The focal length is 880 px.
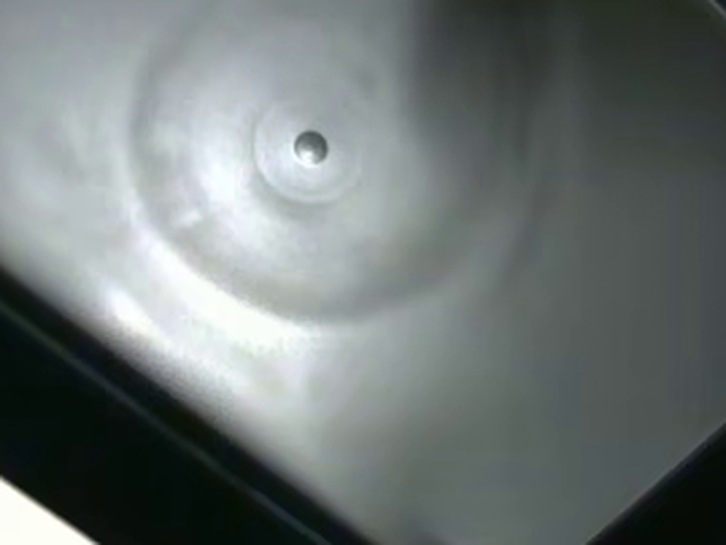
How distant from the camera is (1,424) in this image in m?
0.213

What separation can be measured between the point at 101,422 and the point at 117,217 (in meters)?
0.054

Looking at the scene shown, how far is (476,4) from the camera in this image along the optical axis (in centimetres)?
19.8

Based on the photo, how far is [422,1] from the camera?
19.9 centimetres

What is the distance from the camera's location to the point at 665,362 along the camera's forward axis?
216 millimetres

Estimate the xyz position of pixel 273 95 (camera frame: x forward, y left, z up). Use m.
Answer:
(0.210, 0.020, 0.041)

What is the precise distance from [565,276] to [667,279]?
2.5cm

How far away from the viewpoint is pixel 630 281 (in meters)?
0.211

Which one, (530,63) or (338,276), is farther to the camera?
(338,276)

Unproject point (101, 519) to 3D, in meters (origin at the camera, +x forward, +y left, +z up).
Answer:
(0.209, 0.062, -0.059)

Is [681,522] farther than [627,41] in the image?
Yes

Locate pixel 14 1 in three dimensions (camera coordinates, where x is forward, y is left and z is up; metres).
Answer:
(0.211, 0.080, 0.062)

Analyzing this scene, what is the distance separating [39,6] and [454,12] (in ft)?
0.314

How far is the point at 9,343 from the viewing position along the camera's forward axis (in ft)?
0.760

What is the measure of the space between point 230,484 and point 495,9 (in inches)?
5.54

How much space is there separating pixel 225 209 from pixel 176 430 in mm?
64

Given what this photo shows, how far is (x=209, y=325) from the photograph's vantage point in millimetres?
229

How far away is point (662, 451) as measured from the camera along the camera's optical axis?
0.732ft

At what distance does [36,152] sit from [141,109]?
0.096 ft

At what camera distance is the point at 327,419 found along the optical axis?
233 millimetres

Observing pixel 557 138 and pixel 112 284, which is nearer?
pixel 557 138
